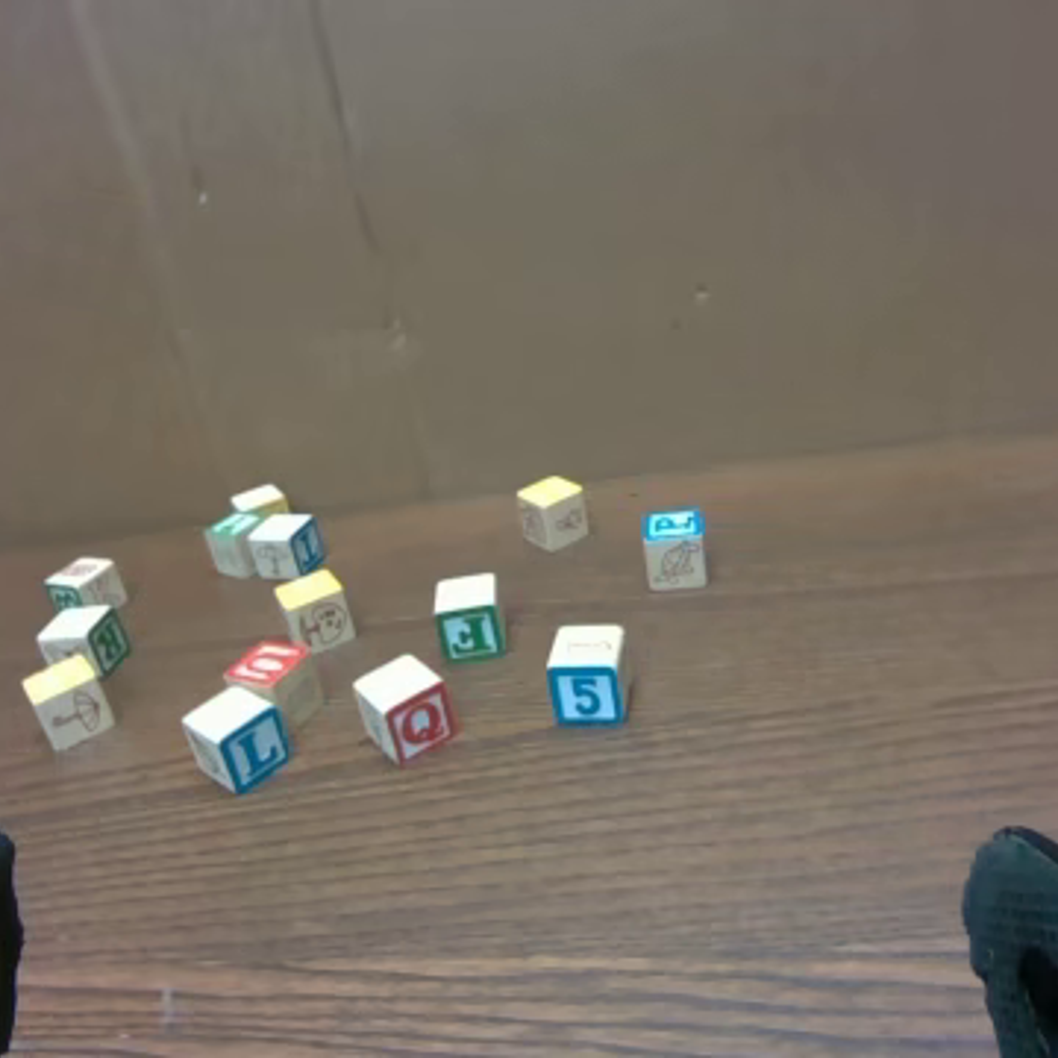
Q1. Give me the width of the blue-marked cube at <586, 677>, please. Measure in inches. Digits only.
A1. 1.3

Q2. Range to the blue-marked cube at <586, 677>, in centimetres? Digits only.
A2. 39.4

